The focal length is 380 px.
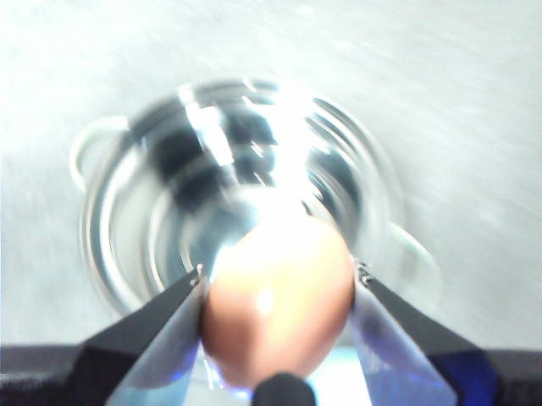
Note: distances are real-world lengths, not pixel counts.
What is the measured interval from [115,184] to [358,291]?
0.24 meters

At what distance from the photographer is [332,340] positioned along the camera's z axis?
0.11 metres

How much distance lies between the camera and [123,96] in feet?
1.61

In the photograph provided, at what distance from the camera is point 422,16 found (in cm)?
51.9

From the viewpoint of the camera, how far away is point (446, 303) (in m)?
0.38

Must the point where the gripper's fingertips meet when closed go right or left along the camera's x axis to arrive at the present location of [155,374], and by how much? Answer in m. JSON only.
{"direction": "left", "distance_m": 0.031}

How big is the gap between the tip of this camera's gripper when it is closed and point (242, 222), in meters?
0.27

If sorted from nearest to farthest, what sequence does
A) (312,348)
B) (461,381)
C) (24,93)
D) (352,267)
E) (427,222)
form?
1. (461,381)
2. (312,348)
3. (352,267)
4. (427,222)
5. (24,93)

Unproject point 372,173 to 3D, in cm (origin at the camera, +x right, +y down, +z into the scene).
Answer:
(7.1, -2.1, 28.7)

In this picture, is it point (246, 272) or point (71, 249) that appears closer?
point (246, 272)

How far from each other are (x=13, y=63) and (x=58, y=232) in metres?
0.27

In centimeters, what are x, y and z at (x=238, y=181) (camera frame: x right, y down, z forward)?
(-4.1, -2.1, 39.4)

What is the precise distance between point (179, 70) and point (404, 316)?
481 millimetres

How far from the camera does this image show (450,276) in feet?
1.29

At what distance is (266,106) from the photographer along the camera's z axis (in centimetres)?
31.3

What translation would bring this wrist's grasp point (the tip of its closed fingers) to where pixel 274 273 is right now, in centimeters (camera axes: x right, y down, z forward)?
(-0.1, -0.5, -2.5)

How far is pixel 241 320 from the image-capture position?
0.10 m

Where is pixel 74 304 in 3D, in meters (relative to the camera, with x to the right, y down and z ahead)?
(-0.209, 0.106, 0.395)

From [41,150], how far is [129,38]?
193 millimetres

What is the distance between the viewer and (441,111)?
46.3cm

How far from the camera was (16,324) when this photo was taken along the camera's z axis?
1.275 ft

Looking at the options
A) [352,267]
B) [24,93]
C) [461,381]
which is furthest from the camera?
[24,93]

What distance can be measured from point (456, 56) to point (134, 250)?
452 millimetres

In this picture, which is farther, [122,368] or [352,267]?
[352,267]

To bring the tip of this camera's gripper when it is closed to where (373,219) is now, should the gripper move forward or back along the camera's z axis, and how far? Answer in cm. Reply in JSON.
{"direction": "forward", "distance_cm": 15.3}

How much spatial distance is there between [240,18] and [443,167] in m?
0.34

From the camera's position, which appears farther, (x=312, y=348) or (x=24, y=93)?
(x=24, y=93)
